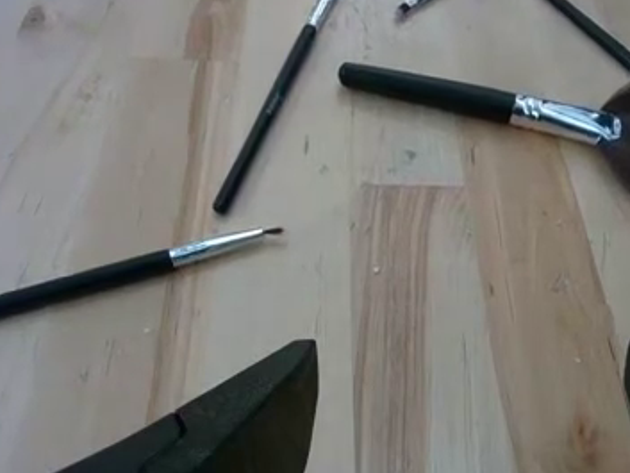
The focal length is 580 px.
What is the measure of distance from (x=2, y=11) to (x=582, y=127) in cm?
23.7

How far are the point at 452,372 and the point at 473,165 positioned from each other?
0.085 m

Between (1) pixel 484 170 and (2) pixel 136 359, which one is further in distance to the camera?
(1) pixel 484 170

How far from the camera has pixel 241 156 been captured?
0.693ft

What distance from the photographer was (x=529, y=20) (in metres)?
0.268

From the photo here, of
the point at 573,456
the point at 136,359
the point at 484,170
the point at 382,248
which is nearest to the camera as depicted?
the point at 573,456

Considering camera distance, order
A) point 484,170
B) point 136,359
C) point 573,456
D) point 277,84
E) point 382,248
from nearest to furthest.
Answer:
point 573,456 → point 136,359 → point 382,248 → point 484,170 → point 277,84

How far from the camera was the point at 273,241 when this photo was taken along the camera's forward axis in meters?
0.195

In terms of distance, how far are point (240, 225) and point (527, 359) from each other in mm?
102

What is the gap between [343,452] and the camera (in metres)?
0.153

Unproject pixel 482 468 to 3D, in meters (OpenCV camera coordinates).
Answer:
(0.045, 0.063, 0.149)

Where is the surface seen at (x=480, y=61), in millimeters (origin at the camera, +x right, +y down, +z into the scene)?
(73, -77, 249)

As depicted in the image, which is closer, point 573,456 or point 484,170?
point 573,456

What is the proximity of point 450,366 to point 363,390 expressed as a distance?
27 millimetres

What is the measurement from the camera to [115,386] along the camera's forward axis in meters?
0.167

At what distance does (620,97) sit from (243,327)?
0.584ft

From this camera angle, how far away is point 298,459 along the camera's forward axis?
3.70 inches

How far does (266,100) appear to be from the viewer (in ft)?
0.750

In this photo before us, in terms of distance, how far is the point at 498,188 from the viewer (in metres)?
0.208

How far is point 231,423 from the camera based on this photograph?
0.241 feet

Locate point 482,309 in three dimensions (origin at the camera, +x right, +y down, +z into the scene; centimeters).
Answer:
(5.3, 2.3, 17.8)

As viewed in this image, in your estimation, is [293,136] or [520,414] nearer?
[520,414]
